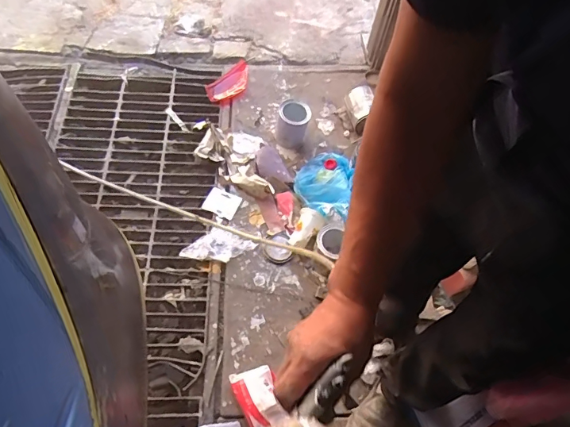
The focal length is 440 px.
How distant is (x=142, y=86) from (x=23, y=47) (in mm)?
567

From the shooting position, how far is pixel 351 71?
1710 mm

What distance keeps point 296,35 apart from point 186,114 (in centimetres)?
59.8

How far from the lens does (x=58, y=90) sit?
61.36 inches

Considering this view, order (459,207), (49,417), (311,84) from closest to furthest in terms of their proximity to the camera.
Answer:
1. (49,417)
2. (459,207)
3. (311,84)

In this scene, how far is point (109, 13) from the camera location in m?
1.90

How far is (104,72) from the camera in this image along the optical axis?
5.332ft

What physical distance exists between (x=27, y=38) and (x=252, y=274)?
1.35m

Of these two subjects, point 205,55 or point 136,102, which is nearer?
point 136,102

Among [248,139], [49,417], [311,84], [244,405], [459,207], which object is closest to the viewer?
[49,417]

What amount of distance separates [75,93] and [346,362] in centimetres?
148.2

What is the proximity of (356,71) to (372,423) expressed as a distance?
123.9 centimetres

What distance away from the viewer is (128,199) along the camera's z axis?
138.4 cm

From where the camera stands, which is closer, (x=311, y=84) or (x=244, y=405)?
(x=244, y=405)

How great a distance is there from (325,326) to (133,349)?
652mm

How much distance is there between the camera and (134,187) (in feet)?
4.62

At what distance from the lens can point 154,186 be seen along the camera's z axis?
55.70 inches

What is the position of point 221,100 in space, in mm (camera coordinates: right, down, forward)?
(-221, -397, 1561)

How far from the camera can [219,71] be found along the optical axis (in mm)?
1664

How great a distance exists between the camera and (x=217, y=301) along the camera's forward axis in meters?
1.25

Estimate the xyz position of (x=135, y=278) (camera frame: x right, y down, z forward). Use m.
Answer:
(-0.328, 0.142, 0.975)

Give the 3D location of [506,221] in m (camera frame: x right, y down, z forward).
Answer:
(0.302, 0.011, 0.608)

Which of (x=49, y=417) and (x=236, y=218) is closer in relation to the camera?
(x=49, y=417)
